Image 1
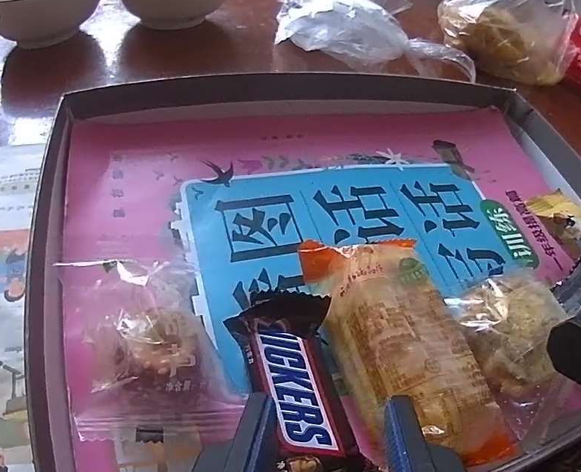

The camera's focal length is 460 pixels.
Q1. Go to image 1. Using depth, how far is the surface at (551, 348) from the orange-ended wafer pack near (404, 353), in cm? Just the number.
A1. 5

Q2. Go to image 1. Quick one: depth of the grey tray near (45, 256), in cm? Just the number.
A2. 16

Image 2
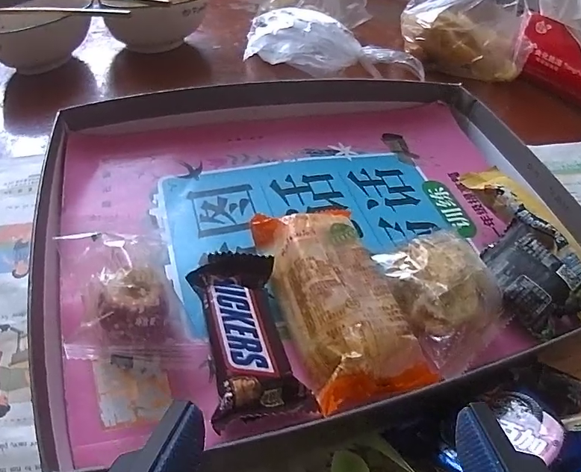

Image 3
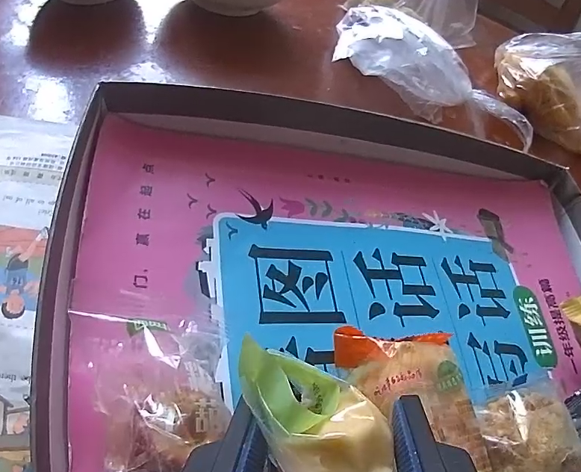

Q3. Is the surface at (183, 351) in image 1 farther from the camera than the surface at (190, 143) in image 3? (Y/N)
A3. N

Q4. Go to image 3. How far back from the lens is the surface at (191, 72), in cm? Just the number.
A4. 29

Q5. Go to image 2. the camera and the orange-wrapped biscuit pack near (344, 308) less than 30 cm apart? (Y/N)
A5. Y

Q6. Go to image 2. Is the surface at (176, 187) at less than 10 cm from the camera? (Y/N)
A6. N

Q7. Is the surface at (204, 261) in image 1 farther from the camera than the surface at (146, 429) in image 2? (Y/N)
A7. Y

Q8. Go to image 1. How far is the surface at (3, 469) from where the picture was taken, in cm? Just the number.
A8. 13

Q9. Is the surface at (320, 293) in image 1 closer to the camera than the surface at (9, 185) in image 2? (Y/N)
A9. Y

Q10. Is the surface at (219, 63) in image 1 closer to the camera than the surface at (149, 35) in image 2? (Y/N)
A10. Y

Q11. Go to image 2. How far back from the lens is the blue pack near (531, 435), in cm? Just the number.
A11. 14

